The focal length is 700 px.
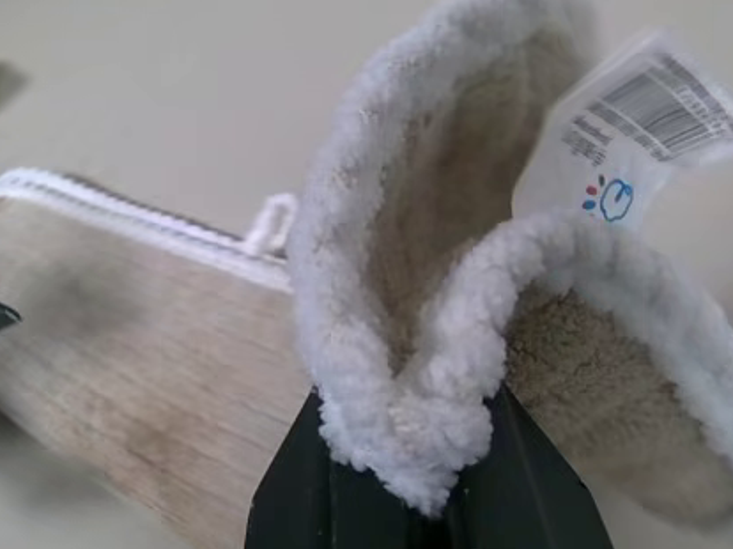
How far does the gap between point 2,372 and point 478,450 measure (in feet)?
0.954

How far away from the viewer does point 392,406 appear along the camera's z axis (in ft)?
0.212

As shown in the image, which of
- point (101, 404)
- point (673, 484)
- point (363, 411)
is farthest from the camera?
point (101, 404)

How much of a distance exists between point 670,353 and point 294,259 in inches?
1.72

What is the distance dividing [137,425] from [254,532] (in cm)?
20.6

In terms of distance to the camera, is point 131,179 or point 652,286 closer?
point 652,286

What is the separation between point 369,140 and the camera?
0.254 ft

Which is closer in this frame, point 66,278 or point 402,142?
point 402,142

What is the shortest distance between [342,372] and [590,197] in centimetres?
6.7

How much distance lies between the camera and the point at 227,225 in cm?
29.9

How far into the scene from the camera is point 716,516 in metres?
0.099

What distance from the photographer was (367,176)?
0.076 meters

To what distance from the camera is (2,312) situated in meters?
0.242

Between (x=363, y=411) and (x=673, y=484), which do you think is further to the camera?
(x=673, y=484)

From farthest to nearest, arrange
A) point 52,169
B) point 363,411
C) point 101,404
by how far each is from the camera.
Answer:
point 52,169 → point 101,404 → point 363,411

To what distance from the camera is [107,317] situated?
0.956ft

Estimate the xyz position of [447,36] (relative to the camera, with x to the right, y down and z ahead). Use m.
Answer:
(0.010, -0.029, 0.088)

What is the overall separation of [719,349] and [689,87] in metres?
0.057

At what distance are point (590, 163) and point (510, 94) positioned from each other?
22mm

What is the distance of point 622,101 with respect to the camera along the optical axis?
4.67 inches

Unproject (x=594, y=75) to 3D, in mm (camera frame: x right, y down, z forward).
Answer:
(36, -32, 116)

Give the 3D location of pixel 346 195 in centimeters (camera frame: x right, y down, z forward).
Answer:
(-0.2, -0.8, 7.4)

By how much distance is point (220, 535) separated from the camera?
0.210 meters
